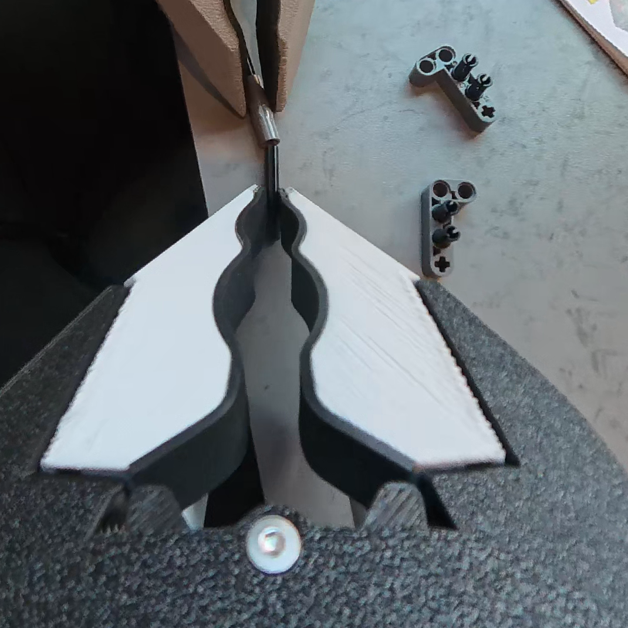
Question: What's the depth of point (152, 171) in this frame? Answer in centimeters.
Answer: 30.5 cm.

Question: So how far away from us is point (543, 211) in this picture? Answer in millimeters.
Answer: 160 mm.

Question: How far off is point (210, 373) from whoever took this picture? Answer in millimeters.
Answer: 78 mm.

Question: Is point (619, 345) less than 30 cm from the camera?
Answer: Yes.

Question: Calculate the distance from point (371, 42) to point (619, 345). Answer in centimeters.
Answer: 12.9 cm.

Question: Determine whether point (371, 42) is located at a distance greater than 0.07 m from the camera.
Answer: Yes.

